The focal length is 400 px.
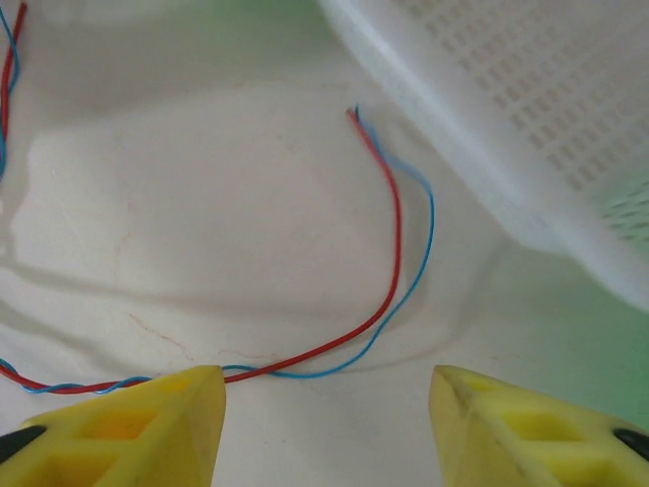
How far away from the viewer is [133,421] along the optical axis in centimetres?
7.3

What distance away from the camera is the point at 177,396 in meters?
0.075

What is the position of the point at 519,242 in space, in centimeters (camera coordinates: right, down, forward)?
(11.0, 0.0, 22.1)

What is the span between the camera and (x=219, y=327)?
21.4cm

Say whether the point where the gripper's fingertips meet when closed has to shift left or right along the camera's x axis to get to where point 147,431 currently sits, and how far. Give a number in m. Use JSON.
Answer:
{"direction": "left", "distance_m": 0.029}

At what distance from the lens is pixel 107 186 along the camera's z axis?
23.2cm

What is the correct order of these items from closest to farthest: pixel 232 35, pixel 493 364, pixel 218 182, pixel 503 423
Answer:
pixel 503 423, pixel 493 364, pixel 218 182, pixel 232 35

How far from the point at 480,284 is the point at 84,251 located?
0.729 ft

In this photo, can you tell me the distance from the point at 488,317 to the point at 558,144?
10.9 centimetres

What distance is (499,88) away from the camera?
23.8 centimetres

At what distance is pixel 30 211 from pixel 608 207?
1.052 ft

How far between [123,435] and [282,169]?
0.178 m

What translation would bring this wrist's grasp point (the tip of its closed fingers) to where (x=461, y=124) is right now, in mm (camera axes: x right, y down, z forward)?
(43, -71, 32)

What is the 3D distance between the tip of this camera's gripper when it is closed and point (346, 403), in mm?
123

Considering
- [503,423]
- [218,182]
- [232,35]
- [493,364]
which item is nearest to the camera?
[503,423]

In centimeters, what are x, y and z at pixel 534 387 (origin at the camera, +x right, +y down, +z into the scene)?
(11.1, 7.5, 20.7)

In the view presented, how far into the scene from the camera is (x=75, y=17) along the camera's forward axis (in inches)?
10.14

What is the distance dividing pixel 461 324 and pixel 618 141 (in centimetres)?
14.2

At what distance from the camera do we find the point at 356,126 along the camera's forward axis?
0.785 ft

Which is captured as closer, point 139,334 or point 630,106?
point 139,334

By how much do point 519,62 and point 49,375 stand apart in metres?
0.323

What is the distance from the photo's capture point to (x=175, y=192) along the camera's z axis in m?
0.231

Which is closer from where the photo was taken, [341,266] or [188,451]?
[188,451]

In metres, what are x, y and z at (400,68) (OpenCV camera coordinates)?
(0.026, -0.058, 0.133)

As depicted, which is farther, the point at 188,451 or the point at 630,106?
the point at 630,106

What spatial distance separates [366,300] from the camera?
0.712ft

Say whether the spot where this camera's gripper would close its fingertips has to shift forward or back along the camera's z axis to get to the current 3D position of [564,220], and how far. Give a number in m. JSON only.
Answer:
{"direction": "forward", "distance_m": 0.025}
